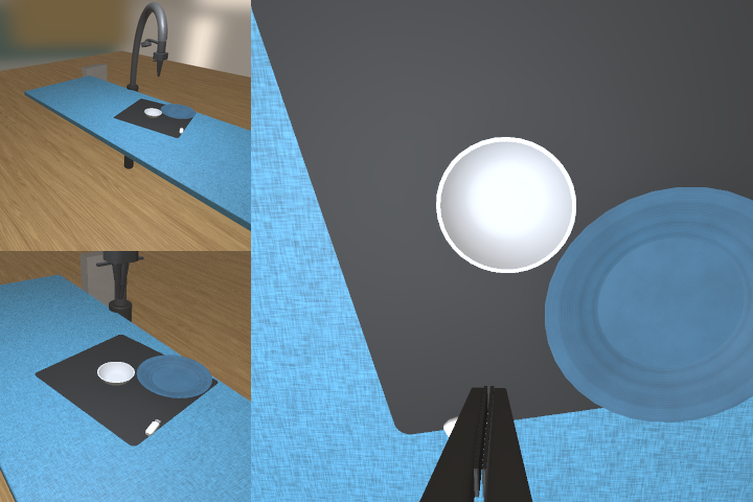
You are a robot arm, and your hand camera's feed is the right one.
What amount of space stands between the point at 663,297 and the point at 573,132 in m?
0.149

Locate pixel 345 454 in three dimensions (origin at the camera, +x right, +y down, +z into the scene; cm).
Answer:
(-14.8, 19.3, 46.7)

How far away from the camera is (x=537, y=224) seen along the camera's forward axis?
14.68 inches

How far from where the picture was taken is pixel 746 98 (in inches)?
13.38

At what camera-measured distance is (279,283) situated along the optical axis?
0.408m

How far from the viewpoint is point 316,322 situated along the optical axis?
0.419 m

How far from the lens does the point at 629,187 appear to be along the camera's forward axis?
1.199 ft

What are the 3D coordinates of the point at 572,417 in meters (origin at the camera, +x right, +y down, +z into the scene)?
(0.063, 0.149, 0.439)

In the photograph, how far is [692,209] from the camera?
35.4 cm

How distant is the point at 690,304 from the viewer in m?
0.391

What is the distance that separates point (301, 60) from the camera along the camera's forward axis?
0.346m

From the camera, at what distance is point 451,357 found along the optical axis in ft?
1.391

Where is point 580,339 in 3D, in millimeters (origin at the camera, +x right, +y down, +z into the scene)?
(64, 73, 399)

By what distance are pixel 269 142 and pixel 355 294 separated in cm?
13.4
